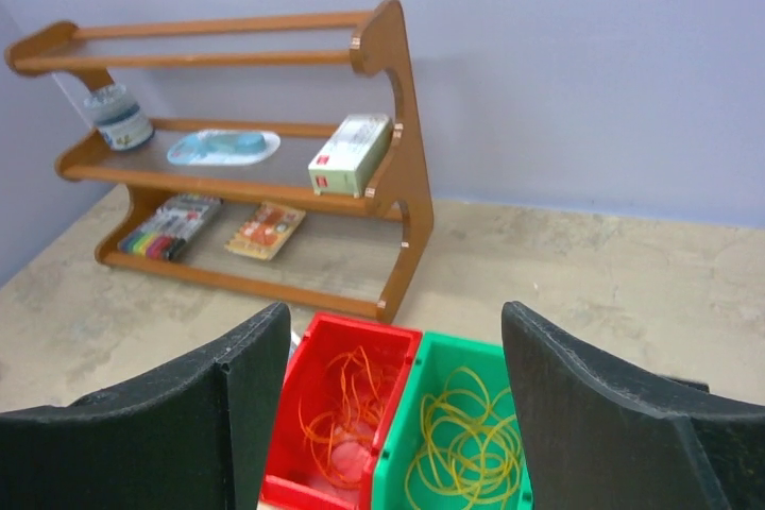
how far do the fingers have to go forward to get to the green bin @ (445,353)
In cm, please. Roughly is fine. Around 13 cm forward.
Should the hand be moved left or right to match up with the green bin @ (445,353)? Hmm, right.
